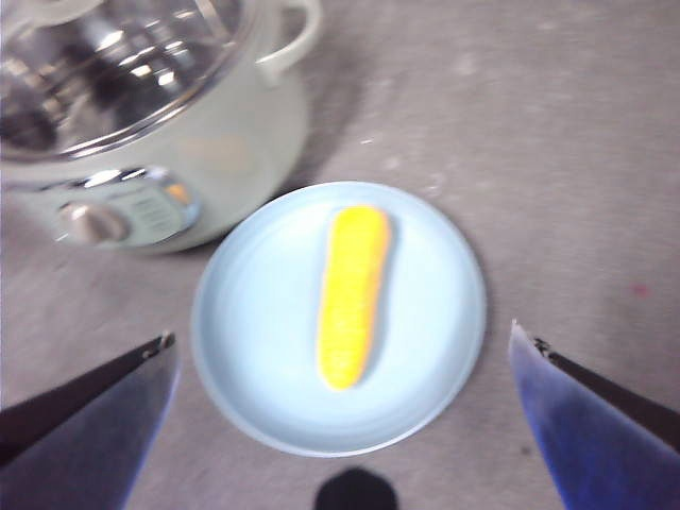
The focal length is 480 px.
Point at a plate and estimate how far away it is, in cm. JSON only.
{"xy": [436, 320], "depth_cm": 33.0}
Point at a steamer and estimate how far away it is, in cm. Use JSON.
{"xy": [160, 128], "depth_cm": 28.7}
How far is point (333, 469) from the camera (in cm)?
29.9
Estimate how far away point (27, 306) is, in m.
0.40
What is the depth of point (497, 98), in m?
0.42
